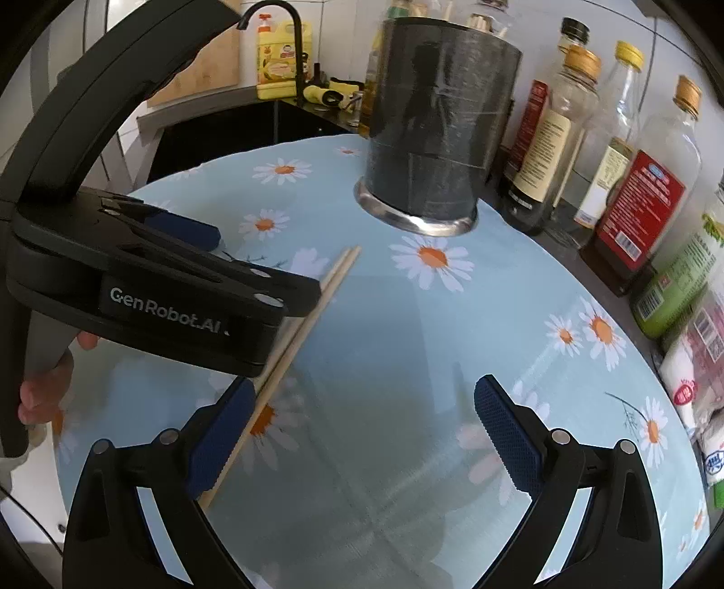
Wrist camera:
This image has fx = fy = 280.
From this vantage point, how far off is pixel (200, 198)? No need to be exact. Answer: Looks like 0.22 m.
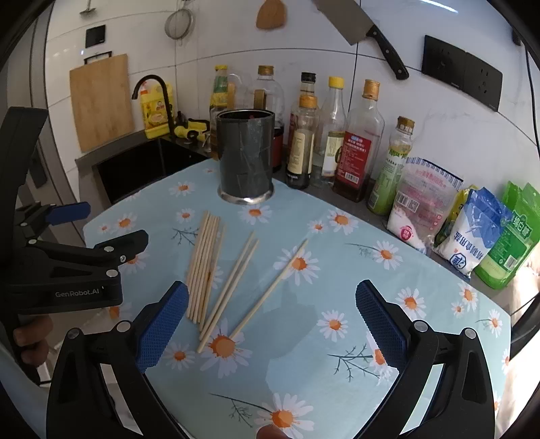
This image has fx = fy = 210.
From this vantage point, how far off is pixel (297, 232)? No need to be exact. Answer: Looks like 0.35 m.
